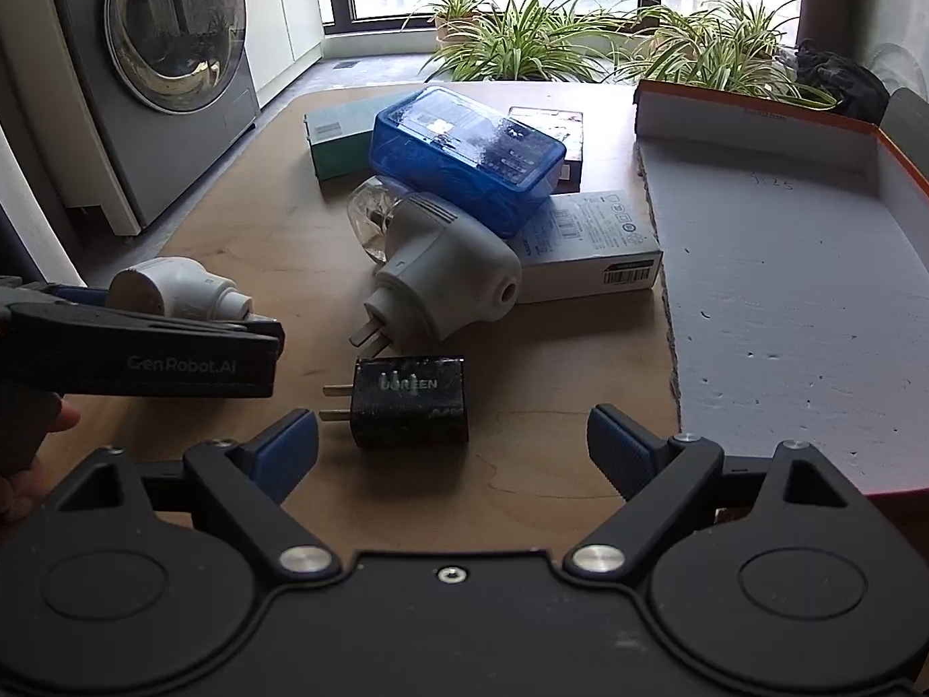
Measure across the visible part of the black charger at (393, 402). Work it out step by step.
Physical size: about 3.2 cm
Edges: (392, 358), (395, 446)
Size in the image = sqrt((395 - 392)^2 + (446 - 358)^2) = 88 px
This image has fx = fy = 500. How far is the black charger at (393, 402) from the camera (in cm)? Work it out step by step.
Depth = focal length * physical size / size in the image = 500 * 3.2 / 88 = 18.2 cm
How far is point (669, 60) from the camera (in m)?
1.005
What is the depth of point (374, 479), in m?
0.177
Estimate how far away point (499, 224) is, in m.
0.234
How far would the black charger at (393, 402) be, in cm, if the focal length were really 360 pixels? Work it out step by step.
Depth = focal length * physical size / size in the image = 360 * 3.2 / 88 = 13.1 cm
